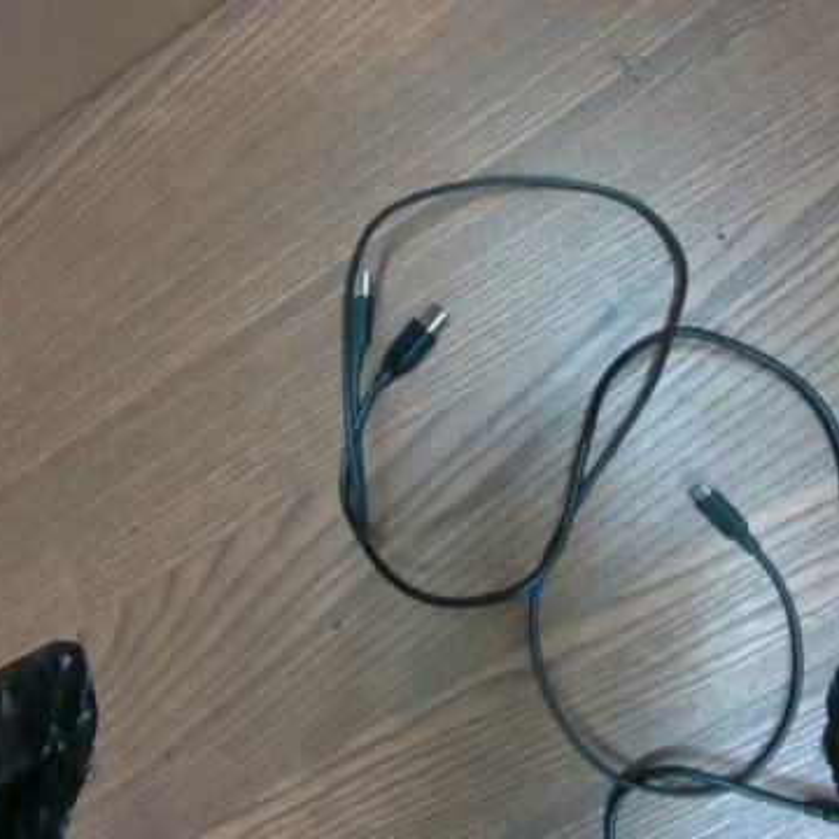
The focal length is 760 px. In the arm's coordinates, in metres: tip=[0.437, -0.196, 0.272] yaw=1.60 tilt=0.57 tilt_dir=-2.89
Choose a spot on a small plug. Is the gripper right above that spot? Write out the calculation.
Small plug: at (413, 341)
Where the gripper would land: (546, 544)
Offset right in the picture ≈ -0.066 m
Offset up in the picture ≈ 0.099 m
Picture right, in the arm's axes = (cos(yaw), sin(yaw)) = (cos(1.60), sin(1.60)) = (-0.029, 1.000)
Picture up, in the arm's axes = (-sin(yaw), cos(yaw)) = (-1.000, -0.029)
Move = offset right × picture right + offset up × picture up = -0.066 × (-0.029, 1.000) + 0.099 × (-1.000, -0.029) = (-0.097, -0.069) m
Goal = tip + move = (0.437, -0.196) + (-0.097, -0.069) = (0.340, -0.265) m
Length of the move = √((-0.097)² + (-0.069)²) = 0.119 m
Lined up (within 0.02 m)? 0.119 ≥ 0.02, so no
